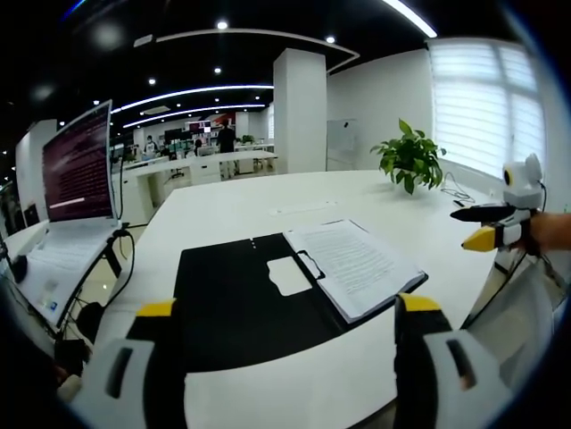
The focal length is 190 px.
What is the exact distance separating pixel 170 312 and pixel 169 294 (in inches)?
11.01

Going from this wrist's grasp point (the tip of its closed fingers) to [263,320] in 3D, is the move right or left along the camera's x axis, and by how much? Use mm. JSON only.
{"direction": "left", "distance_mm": 40}

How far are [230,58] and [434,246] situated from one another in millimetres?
4589

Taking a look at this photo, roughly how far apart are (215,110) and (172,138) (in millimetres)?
2117

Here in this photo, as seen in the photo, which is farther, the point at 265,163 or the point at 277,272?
the point at 265,163

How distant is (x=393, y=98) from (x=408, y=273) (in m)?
2.992

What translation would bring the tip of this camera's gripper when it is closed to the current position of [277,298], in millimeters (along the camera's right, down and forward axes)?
(-20, 83, 180)

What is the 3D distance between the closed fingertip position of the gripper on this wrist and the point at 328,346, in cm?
16.1

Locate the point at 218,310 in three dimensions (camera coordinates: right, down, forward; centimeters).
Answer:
(-11.3, 15.7, 26.3)

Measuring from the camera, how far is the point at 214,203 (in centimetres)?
73.1

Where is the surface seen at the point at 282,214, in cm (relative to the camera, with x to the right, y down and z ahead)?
(-1.7, 0.2, 61.4)

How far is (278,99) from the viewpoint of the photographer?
2.753m

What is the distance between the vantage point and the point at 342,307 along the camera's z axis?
0.257 metres

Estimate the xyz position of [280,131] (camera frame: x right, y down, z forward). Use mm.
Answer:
(-116, -1365, 2905)

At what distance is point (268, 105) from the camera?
604.4 centimetres

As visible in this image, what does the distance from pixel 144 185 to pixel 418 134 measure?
2987 millimetres

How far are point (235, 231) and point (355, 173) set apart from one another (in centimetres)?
103.8

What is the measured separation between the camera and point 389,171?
2.630 ft

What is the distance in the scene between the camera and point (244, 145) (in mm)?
5219

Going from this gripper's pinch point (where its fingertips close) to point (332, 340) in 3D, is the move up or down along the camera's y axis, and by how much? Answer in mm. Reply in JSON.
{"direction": "down", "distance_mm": 118}

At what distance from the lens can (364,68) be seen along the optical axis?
246.5cm

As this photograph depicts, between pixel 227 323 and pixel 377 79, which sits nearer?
pixel 227 323

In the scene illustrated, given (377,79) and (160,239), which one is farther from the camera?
(377,79)

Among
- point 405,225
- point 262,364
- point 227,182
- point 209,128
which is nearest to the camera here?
point 262,364

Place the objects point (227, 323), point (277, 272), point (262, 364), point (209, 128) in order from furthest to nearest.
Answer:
1. point (209, 128)
2. point (277, 272)
3. point (227, 323)
4. point (262, 364)

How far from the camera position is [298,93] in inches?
98.68

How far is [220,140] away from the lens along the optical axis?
4196mm
